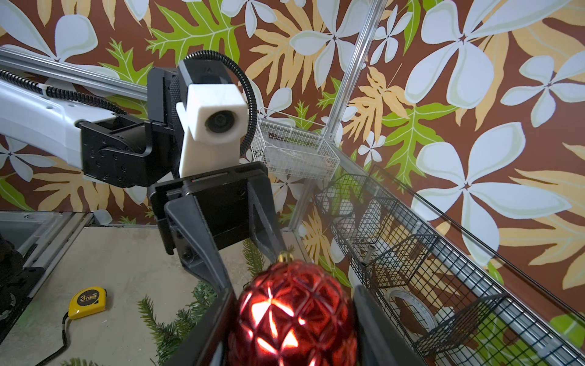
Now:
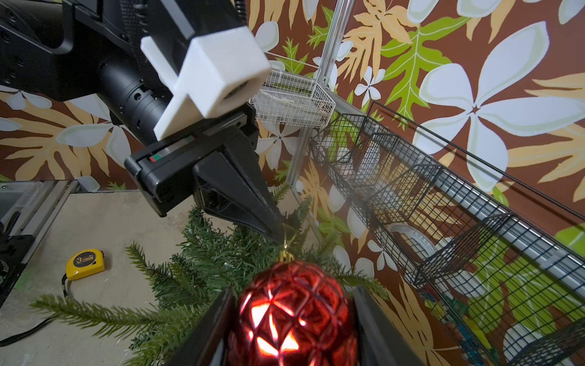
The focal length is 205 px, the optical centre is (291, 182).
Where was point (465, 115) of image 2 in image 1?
[458, 190]
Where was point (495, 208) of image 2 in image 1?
[490, 285]
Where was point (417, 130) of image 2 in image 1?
[415, 196]
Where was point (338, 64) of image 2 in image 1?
[344, 124]
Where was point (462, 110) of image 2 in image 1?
[455, 184]
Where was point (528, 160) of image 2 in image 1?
[517, 241]
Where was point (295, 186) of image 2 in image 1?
[298, 230]
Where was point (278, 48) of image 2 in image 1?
[290, 109]
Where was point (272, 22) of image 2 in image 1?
[287, 88]
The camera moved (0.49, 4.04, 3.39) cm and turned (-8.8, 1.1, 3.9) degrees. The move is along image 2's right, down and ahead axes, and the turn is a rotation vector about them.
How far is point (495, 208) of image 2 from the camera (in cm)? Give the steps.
Same point in image 1: (490, 285)
Lens distortion: small, but non-square pixels can throw off triangulation
Depth by eye ≈ 29.7 cm
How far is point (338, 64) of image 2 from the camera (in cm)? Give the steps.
Same point in image 1: (344, 124)
Lens distortion: small, but non-square pixels can throw off triangulation
Depth by eye ≈ 66.2 cm
